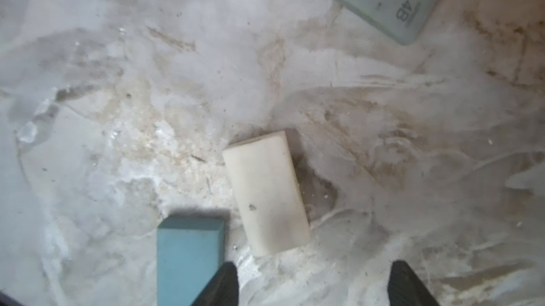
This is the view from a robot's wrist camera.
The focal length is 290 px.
Operator: If someone viewed this photo upside down, would the blue eraser at (190, 237) look lower than the white eraser at (257, 159) to them?
Robot: no
Operator: If this photo were flipped horizontally, which side would the blue eraser at (190, 237) be on, right or left?
Robot: right
Operator: If you scatter-plot the objects' pixel coordinates on matplotlib's default y-up axes without inverting them, which of the blue eraser at (190, 237) or the white eraser at (257, 159) is plotted lower?
Robot: the white eraser
